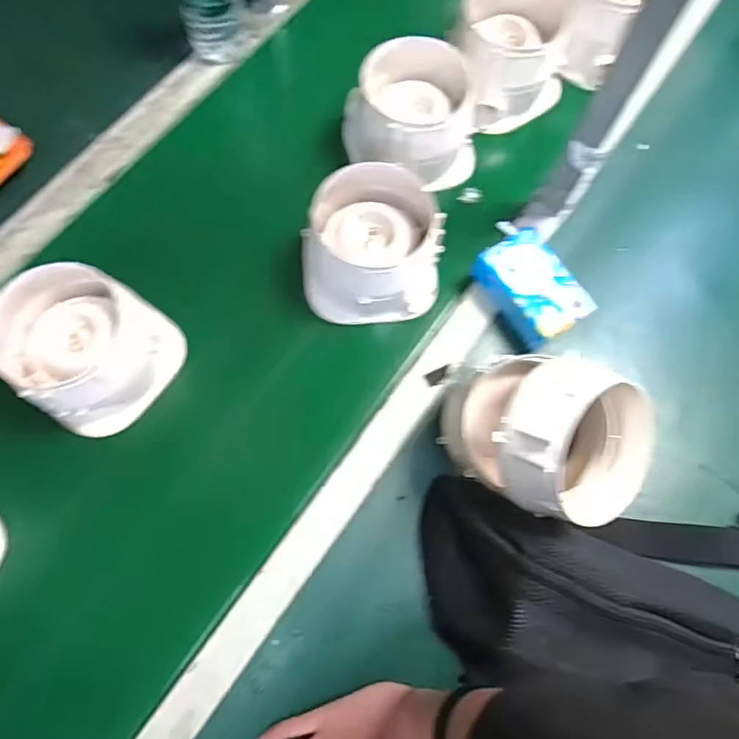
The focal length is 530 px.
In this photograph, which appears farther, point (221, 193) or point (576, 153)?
point (221, 193)

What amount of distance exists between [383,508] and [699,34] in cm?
71.8

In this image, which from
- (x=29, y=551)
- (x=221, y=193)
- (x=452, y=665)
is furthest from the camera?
(x=221, y=193)

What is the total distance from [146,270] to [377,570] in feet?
1.23

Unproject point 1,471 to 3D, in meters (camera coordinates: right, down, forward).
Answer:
(-0.354, 0.098, 0.507)

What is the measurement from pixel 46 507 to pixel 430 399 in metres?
0.38

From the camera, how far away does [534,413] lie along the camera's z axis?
1.240 feet

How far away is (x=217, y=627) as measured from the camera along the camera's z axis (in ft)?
1.53

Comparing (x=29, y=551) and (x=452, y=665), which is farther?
(x=29, y=551)

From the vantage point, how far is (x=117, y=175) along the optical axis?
59.8 centimetres

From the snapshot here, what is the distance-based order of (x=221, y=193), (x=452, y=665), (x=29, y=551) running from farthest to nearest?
(x=221, y=193) > (x=29, y=551) > (x=452, y=665)

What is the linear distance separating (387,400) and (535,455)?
0.19 meters

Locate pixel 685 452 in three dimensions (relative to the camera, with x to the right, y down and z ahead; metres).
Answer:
(0.313, 0.082, 0.522)

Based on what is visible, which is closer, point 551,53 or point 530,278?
point 530,278

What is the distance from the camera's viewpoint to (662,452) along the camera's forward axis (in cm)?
52.7

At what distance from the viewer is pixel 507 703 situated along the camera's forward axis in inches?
11.06

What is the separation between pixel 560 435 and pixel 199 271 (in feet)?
1.29

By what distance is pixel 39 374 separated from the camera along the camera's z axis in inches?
19.11

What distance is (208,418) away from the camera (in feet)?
1.81

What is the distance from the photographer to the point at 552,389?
38.0 cm

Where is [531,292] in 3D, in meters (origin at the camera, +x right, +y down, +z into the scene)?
(0.161, -0.076, 0.525)

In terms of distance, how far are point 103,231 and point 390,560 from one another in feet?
1.46

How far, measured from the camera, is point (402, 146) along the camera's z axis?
53.9 centimetres
